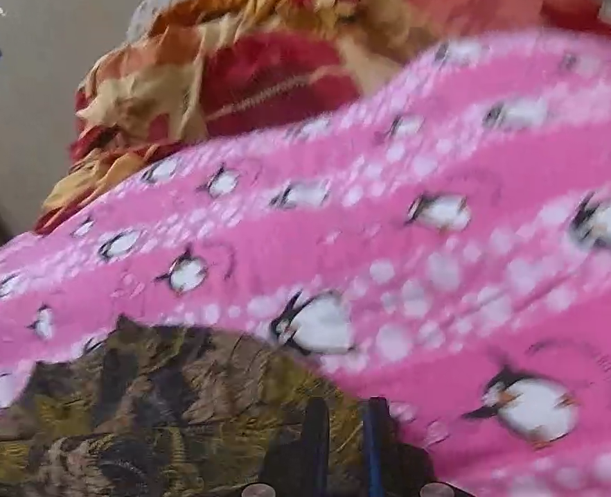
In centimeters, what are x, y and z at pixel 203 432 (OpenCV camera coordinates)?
(-6.1, 10.5, 22.9)

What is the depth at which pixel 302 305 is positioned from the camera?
26.8 centimetres

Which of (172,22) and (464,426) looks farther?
(172,22)

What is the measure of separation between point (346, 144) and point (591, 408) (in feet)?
1.048

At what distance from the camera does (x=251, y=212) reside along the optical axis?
1.140 feet

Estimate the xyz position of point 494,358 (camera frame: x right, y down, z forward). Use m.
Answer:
(0.094, 0.053, 0.195)

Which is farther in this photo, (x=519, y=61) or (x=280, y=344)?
(x=519, y=61)

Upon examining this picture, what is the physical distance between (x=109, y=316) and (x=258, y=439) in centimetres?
18.6

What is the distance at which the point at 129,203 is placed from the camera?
47.7 cm

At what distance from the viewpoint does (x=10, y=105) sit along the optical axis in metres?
1.285

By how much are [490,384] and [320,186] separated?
0.724 ft

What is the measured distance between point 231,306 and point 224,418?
78 mm

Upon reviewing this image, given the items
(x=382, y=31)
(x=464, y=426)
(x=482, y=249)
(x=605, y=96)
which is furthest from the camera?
(x=382, y=31)

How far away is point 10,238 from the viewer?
1.718 meters

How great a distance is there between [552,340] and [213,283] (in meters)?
0.221

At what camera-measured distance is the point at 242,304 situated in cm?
28.1

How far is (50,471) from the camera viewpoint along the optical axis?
0.243 m

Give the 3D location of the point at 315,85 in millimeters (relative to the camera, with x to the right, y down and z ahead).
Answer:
(13, -272, 682)

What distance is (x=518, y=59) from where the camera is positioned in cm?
34.4

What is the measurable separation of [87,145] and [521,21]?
0.761 metres

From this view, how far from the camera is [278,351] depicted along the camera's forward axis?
0.242 m

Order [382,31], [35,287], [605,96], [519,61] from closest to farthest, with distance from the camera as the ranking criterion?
1. [605,96]
2. [519,61]
3. [35,287]
4. [382,31]

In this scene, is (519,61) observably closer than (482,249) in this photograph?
No
